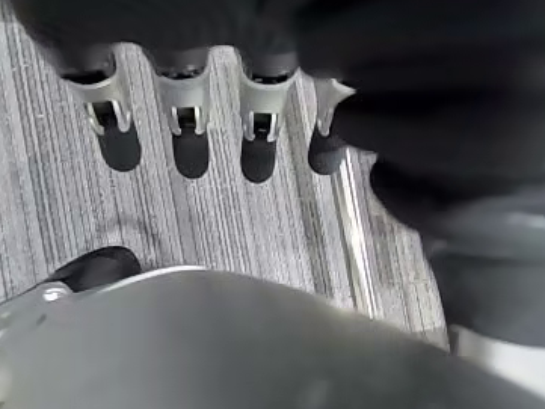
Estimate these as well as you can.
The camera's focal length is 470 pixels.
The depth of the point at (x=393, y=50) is 5.5 cm.
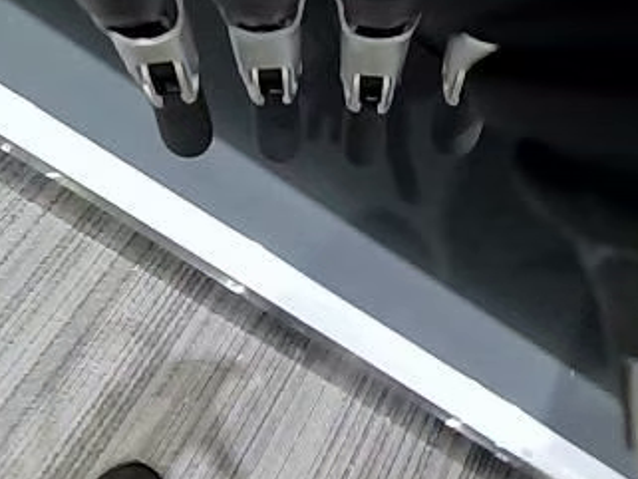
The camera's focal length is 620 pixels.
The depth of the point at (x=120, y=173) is 53.1 cm.
